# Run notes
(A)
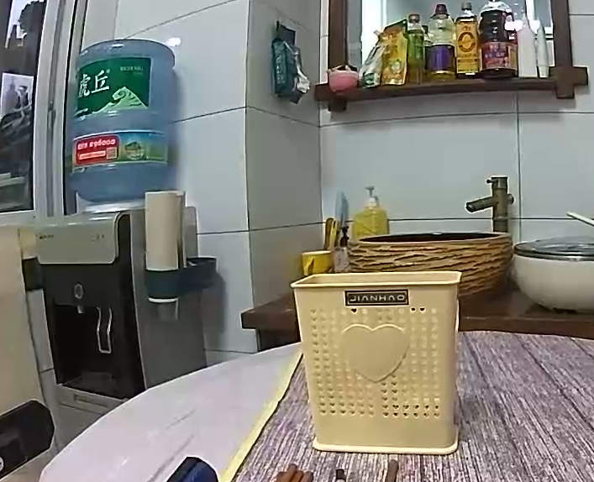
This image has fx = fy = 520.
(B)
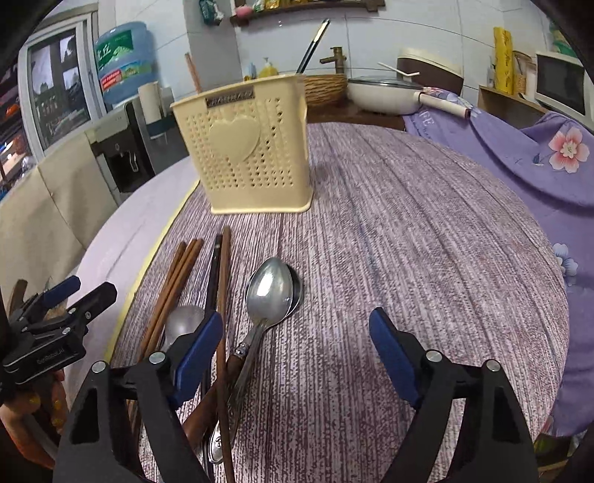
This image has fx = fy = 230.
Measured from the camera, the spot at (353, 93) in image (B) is 0.64 m away.
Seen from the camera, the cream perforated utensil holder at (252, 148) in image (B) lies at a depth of 0.22 m.
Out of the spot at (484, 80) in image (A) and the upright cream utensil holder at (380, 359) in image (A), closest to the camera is the upright cream utensil holder at (380, 359) in image (A).
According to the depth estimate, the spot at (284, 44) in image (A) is 1.31 m from the camera.
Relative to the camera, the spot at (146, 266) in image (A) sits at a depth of 1.12 m.
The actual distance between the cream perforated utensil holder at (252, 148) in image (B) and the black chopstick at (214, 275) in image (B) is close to 0.13 m.
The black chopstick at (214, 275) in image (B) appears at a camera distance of 0.20 m.
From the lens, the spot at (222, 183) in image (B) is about 0.26 m away.
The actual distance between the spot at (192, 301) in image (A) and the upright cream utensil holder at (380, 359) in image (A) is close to 0.92 m.
